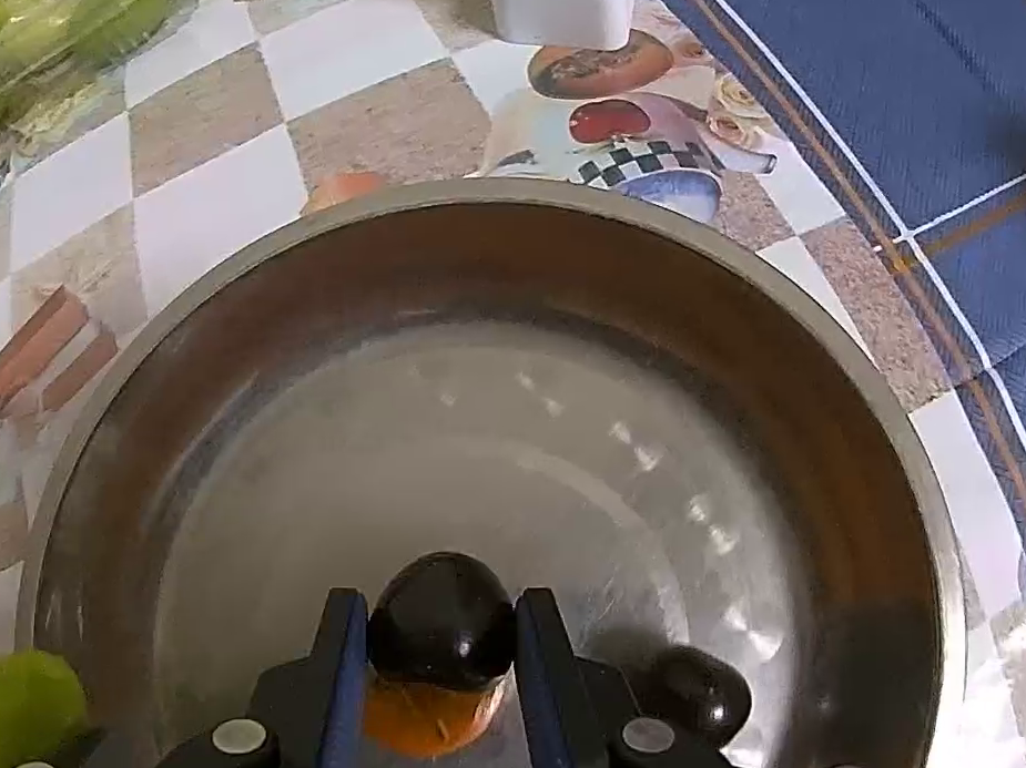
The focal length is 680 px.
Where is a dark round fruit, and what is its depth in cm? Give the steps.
Pixel: (445, 621)
Edges: (433, 684), (456, 553)
Size in pixels = √((456 − 433)² + (684 − 553)²) = 133 px
True size ≈ 2.4 cm
Distance = focal length × true size ÷ size in pixels = 680 × 2.4 ÷ 133 = 12.3 cm
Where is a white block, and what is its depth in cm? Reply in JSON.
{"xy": [575, 6], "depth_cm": 19.7}
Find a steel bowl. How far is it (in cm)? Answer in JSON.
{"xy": [561, 386], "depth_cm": 17.8}
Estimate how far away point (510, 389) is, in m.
0.182
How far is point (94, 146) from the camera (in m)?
0.256
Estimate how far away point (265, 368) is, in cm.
19.1
